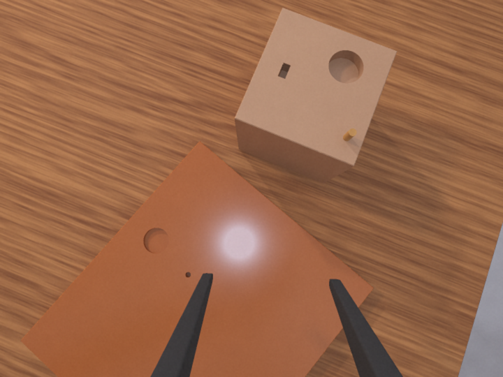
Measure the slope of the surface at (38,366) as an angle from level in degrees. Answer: approximately 0°
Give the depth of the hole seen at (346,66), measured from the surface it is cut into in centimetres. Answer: approximately 1 cm
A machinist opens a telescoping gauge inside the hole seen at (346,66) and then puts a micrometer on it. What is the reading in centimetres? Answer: approximately 2 cm
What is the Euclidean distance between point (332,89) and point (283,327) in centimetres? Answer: approximately 17 cm
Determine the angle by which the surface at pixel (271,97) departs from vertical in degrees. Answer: approximately 90°
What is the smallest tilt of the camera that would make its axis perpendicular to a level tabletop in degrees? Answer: approximately 7°
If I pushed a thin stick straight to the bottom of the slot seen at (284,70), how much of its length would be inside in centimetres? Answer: approximately 1 cm
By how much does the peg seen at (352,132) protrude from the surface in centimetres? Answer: approximately 1 cm
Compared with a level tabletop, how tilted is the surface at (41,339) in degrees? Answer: approximately 0°
